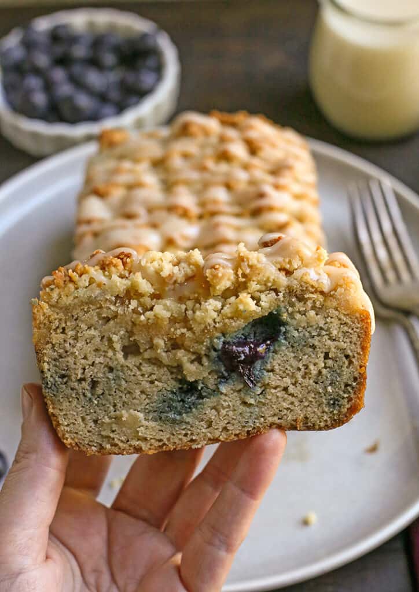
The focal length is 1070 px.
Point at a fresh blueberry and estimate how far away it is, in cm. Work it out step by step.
Position in the image: (77, 107)
Edge pixels: (58, 110), (96, 104)
Size in the image = sqrt((96 - 58)**2 + (110 - 104)**2) = 38 px
True size ~ 1.8 cm
Depth = focal length * true size / size in the image = 1070 * 1.8 / 38 = 50.7 cm
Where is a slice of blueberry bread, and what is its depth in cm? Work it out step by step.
Position in the image: (201, 345)
Edge pixels: (37, 359), (371, 328)
Size in the image = sqrt((371 - 37)**2 + (359 - 328)**2) = 335 px
True size ~ 9.5 cm
Depth = focal length * true size / size in the image = 1070 * 9.5 / 335 = 30.3 cm
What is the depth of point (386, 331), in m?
0.413
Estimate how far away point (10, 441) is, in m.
0.381
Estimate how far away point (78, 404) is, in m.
0.310
